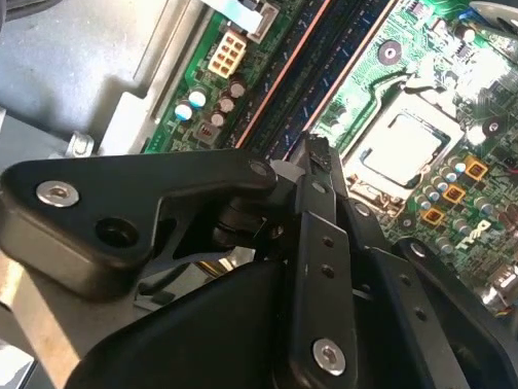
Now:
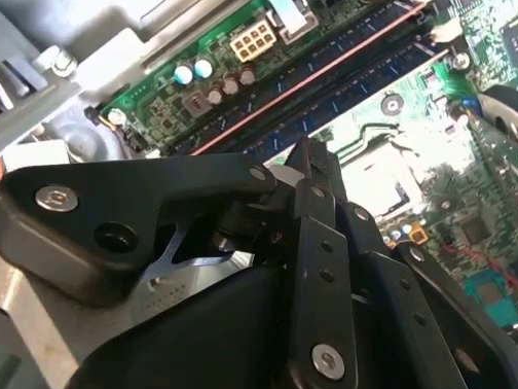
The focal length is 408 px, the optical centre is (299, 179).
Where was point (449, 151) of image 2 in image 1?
[473, 71]
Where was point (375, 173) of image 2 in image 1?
[401, 126]
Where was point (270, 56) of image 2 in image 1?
[252, 60]
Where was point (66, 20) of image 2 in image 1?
[78, 106]
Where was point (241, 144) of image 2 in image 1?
[262, 150]
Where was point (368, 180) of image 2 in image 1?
[397, 135]
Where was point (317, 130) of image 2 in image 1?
[315, 112]
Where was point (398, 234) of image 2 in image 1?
[453, 175]
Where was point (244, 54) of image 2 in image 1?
[224, 70]
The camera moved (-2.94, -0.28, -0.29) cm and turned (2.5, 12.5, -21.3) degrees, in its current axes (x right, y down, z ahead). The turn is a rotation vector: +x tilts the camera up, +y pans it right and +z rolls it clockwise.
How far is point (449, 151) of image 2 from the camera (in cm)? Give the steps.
Match in image 1: (473, 71)
Lens distortion: small
With the camera's turn undone = (473, 71) rotated by (-2.5, -12.5, 21.3) degrees = (398, 146)
Disparity in x = 398 - 449 = -51 px
Pixels from centre = 398 - 299 = 99 px
Depth = (focal length * move right - pixels from centre * move ahead) / disparity = (408 * (-2.94) - 99 * (-0.29)) / (-51) = (-1199.52 - (-28.71)) / (-51) = -1170.81 / (-51) = 23.0 cm
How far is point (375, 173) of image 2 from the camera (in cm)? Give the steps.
Match in image 1: (401, 126)
Lens distortion: small
With the camera's turn undone = (401, 126) rotated by (-2.5, -12.5, 21.3) degrees = (320, 168)
Disparity in x = 320 - 375 = -55 px
Pixels from centre = 320 - 299 = 21 px
Depth = (focal length * move right - pixels from centre * move ahead) / disparity = (408 * (-2.94) - 21 * (-0.29)) / (-55) = (-1199.52 - (-6.09)) / (-55) = -1193.43 / (-55) = 21.7 cm
